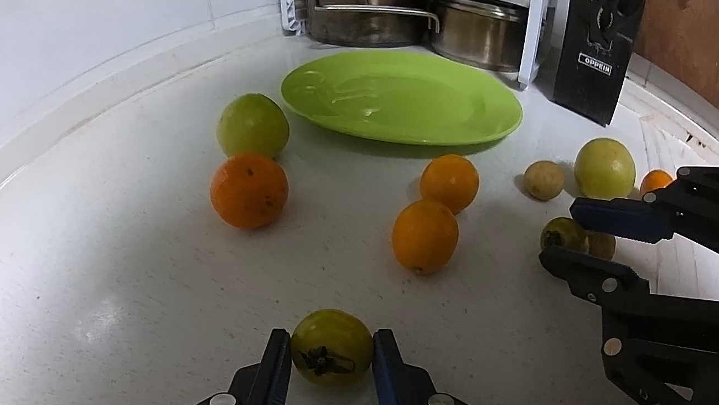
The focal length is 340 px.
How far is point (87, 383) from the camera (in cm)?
12.3
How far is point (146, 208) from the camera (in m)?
0.205
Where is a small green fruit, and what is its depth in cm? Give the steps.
Position in the image: (332, 347)
Edge pixels: (328, 386), (334, 309)
Span in the image = sqrt((334 - 328)**2 + (386 - 309)**2) = 77 px
Real span ~ 2.6 cm
Distance from the camera = focal length * real span / span in the image = 340 * 2.6 / 77 = 11.5 cm
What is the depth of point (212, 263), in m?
0.170
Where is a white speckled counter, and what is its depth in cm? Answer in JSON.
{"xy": [114, 297], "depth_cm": 15.6}
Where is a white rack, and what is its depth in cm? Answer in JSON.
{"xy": [534, 26], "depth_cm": 25.5}
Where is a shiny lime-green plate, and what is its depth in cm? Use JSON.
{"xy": [402, 106], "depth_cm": 27.5}
